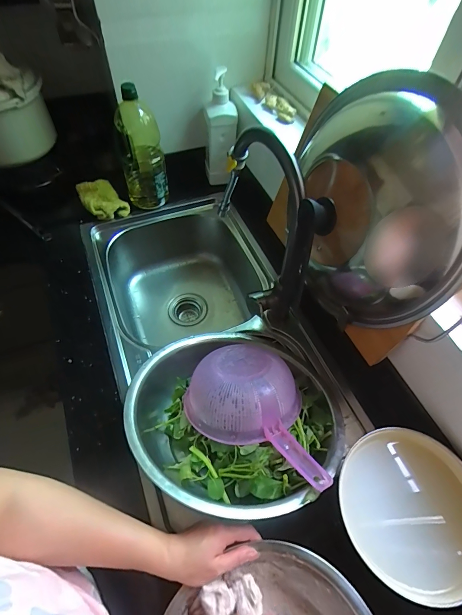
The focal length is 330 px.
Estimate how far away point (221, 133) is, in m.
0.823
